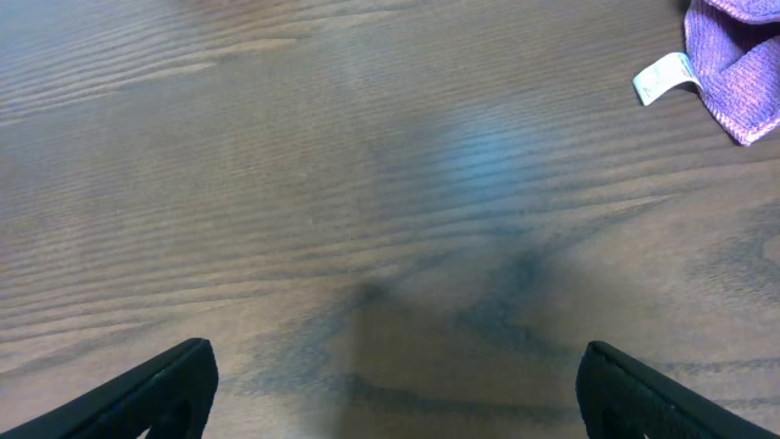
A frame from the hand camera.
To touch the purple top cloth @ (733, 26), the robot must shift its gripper 18.6 cm right, 7.3 cm up and 16.9 cm forward.
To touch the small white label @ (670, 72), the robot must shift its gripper 15.0 cm right, 5.1 cm up and 15.4 cm forward.
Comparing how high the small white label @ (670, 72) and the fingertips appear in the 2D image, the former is higher.
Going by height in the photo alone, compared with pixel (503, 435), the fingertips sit higher.
